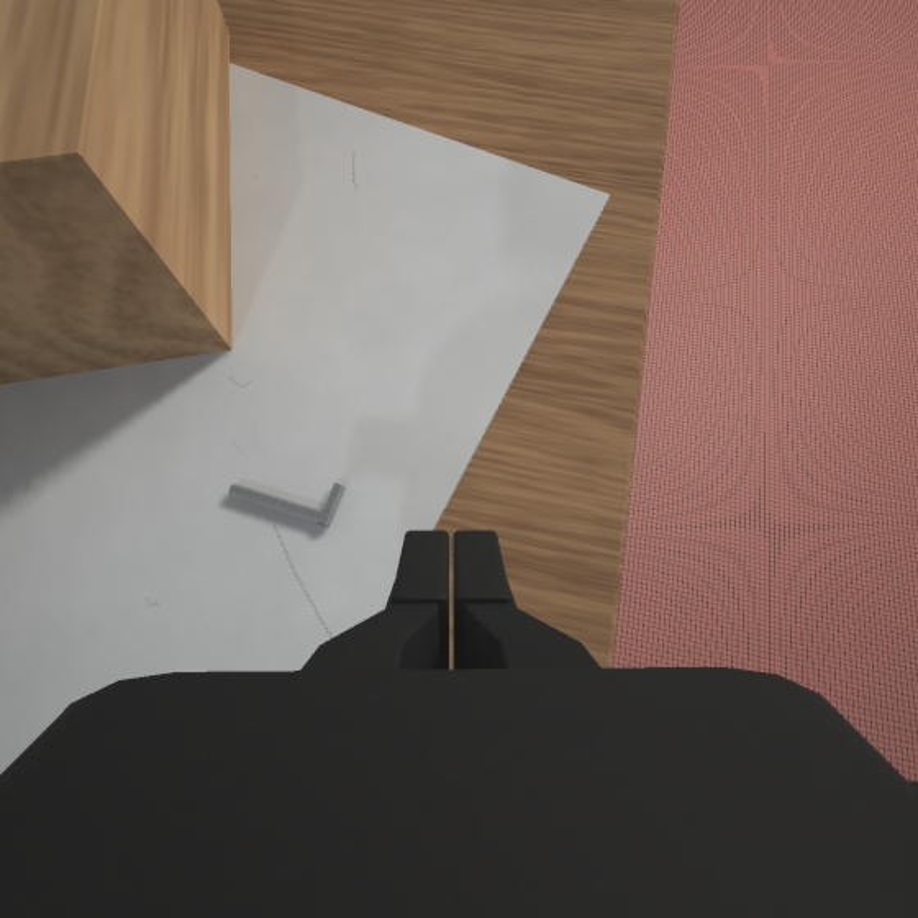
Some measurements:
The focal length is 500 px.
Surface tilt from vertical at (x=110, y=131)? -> Roughly 0°
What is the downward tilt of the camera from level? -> Roughly 69°
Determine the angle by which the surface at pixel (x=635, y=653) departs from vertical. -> Roughly 90°
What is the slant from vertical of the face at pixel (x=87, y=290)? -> Roughly 0°
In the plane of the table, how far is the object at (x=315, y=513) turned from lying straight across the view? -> Roughly 17°
